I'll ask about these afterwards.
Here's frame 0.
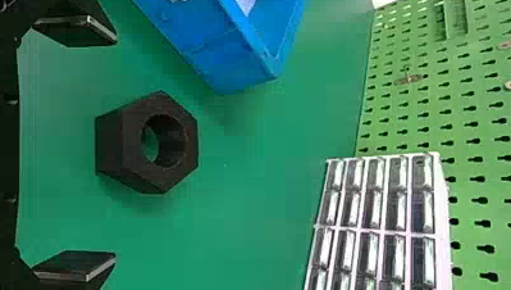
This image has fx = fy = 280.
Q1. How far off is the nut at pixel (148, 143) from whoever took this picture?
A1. Roughly 29.5 centimeters from the viewpoint.

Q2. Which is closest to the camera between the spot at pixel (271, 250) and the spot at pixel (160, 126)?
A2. The spot at pixel (160, 126) is the nearer one.

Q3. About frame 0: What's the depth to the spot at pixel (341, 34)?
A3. It's about 80.9 centimeters away.

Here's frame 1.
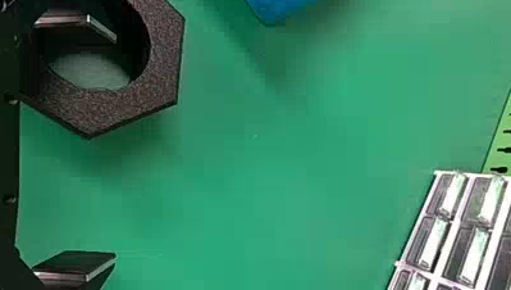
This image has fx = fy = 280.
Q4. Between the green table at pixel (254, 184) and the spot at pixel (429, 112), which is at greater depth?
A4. The spot at pixel (429, 112), I'd say.

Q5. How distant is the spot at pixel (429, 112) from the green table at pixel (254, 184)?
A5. Just about 32.9 centimeters.

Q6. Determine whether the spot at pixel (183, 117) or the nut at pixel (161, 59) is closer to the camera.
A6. The nut at pixel (161, 59), by the look of it.

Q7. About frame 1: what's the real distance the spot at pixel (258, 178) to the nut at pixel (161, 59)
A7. 13.5 centimeters

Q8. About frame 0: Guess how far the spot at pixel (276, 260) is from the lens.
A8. Roughly 46.2 centimeters from the viewpoint.

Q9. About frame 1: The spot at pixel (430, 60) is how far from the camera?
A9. The depth is 41.8 centimeters.

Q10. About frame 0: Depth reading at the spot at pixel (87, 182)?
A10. Roughly 24.4 centimeters from the viewpoint.

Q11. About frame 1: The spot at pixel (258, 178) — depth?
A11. About 24.6 centimeters.

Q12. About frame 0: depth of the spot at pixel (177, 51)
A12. The camera is 33.7 centimeters from the spot at pixel (177, 51).

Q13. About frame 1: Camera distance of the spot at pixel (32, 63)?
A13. About 11.7 centimeters.

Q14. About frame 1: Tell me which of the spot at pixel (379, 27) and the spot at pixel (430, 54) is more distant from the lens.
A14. I'd go with the spot at pixel (430, 54).

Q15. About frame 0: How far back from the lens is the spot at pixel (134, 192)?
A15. I'd say 27.9 centimeters.

